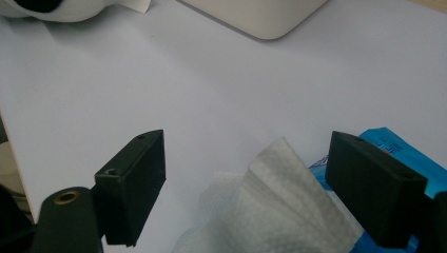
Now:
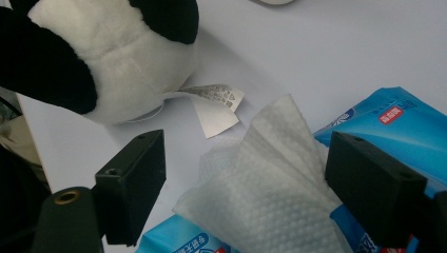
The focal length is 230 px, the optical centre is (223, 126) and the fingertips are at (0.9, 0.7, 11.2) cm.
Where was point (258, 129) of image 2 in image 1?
[256, 172]
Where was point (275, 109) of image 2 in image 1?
[272, 152]
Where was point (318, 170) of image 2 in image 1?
[319, 213]
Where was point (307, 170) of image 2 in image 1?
[308, 214]
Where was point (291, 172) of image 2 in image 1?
[292, 216]
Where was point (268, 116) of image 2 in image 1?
[265, 160]
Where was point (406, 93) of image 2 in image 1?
[392, 134]
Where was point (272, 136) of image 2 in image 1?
[271, 179]
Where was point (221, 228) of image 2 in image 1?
out of view
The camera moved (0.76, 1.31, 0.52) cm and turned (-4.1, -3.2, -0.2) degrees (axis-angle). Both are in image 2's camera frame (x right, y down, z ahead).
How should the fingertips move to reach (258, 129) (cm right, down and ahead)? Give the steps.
Match in image 1: (256, 172)
Lens distortion: small
Without the rotation = (256, 172) rotated by (4.1, 3.2, 0.2) degrees = (269, 156)
Parallax in y = 156 - 129 = 27 px
Pixels from centre = 156 - 126 = 30 px
Depth = (focal length * move down - pixels from centre * move ahead) / parallax = (230 * 1.31 - 30 * 0.52) / 27 = (301.3 - 15.6) / 27 = 285.7 / 27 = 10.6 cm
Right of the camera = (x - centre x) * depth / focal length = (258 - 223) * 10.6 / 230 = 1.6 cm
Down from the camera = (y - centre y) * depth / focal length = (129 - 126) * 10.6 / 230 = 0.1 cm
Offset = (right, down, depth) - fingertips = (1.6, 0.1, 10.6) - (0.9, 0.7, 11.2) = (0.7, -0.6, -0.6) cm
Is that point where the fingertips would close? yes
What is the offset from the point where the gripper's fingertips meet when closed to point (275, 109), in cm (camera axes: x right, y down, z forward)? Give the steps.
Match in image 1: (272, 152)
Lens distortion: small
Without the rotation = (272, 152) rotated by (4.1, 3.2, 0.2) degrees = (285, 136)
Parallax in y = 136 - 109 = 27 px
Pixels from centre = 136 - 126 = 10 px
Depth = (focal length * move down - pixels from centre * move ahead) / parallax = (230 * 1.31 - 10 * 0.52) / 27 = (301.3 - 5.2) / 27 = 296.1 / 27 = 11.0 cm
Right of the camera = (x - centre x) * depth / focal length = (275 - 223) * 11.0 / 230 = 2.5 cm
Down from the camera = (y - centre y) * depth / focal length = (109 - 126) * 11.0 / 230 = -0.8 cm
Offset = (right, down, depth) - fingertips = (2.5, -0.8, 11.0) - (0.9, 0.7, 11.2) = (1.6, -1.5, -0.2) cm
Is that point where the fingertips would close? maybe
